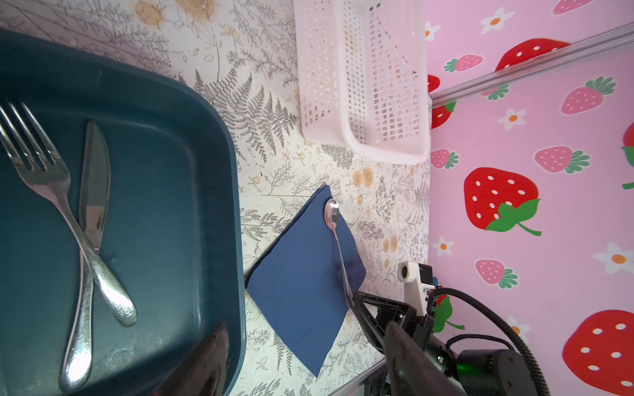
> Straight-line distance, gripper fingertips to the teal tray near (192, 171) (cm)? Answer in a sentence.
The gap from the gripper tips to the teal tray near (192, 171) is around 19.4 centimetres.
> How far must the end effector move forward until its tips are level with the fork near (50, 185) (cm)? Answer in a sentence.
Moving straight along its axis, the tool tip reaches the level of the fork near (50, 185) after 8.9 centimetres.
> Horizontal and vertical move so the jaws point at the fork near (50, 185) (cm)? Answer in a sentence.
Before approaching the fork near (50, 185), the arm must first move 18.1 centimetres to the left and 3.1 centimetres up.
